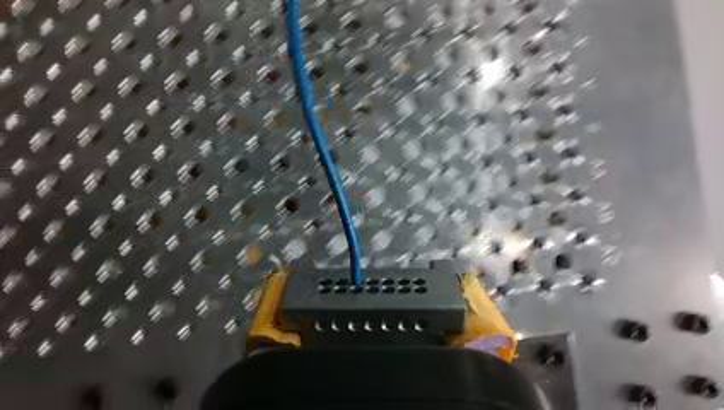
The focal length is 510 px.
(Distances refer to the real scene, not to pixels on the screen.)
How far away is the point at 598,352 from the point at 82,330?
230mm

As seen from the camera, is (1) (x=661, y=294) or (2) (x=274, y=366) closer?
(2) (x=274, y=366)

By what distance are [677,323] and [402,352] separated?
209 millimetres

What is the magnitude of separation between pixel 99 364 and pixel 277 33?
0.538 ft

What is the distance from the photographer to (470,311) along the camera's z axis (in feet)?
0.407

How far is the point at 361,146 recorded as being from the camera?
0.231 metres

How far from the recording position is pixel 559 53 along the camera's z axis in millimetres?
237

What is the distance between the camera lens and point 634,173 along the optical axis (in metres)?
0.239

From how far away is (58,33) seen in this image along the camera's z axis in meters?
0.223

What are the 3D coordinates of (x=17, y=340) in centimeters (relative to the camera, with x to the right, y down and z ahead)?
(-14.9, 5.2, 22.1)

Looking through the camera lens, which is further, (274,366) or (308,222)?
(308,222)

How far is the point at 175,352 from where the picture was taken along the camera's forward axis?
225 mm

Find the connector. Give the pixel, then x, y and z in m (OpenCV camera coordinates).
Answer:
(373, 299), at (0.002, 0.019, 0.120)

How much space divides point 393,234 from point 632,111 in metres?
0.125

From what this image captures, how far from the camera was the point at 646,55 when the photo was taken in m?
0.240

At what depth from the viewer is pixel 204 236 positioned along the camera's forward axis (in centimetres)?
22.6

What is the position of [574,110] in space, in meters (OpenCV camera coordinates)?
(0.097, -0.050, 0.237)
